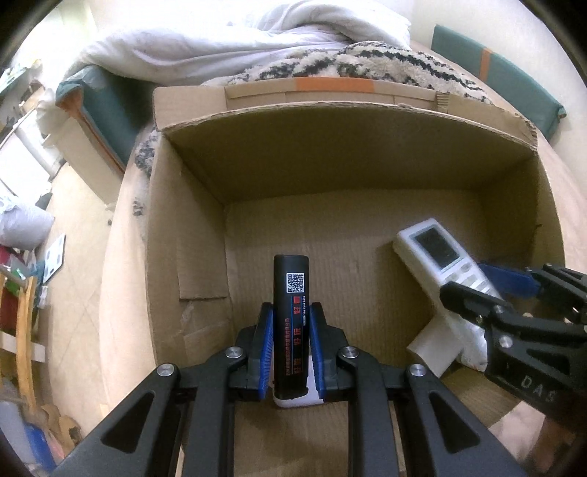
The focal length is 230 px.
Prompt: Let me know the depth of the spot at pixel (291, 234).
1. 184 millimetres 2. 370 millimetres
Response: 1. 184 millimetres

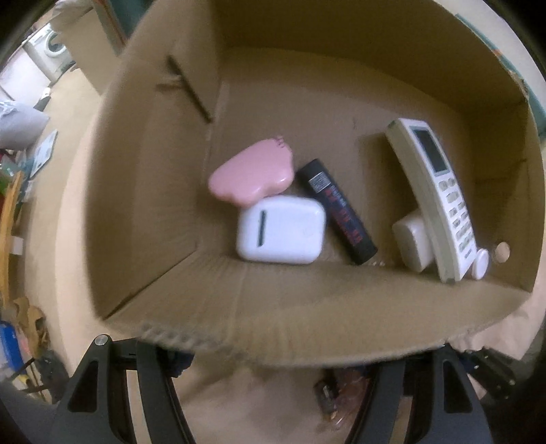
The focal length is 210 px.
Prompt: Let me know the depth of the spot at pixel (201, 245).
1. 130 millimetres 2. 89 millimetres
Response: 1. 130 millimetres

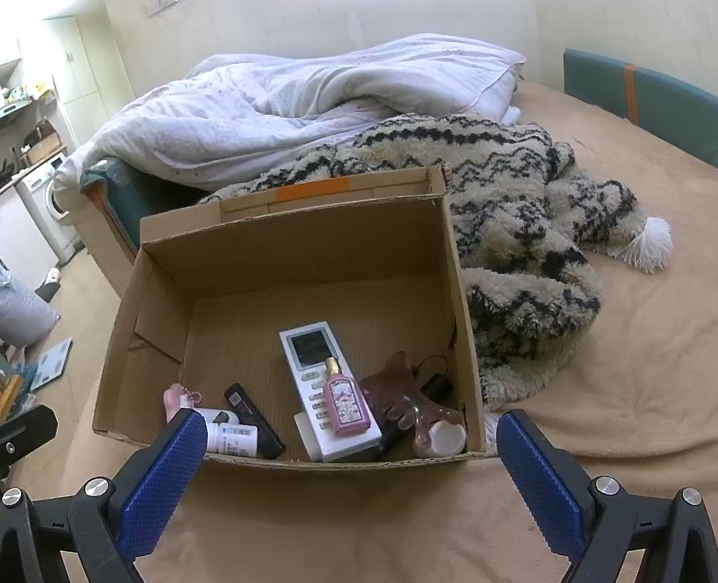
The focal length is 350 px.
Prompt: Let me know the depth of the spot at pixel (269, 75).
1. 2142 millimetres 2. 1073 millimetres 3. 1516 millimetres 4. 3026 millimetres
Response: 2. 1073 millimetres

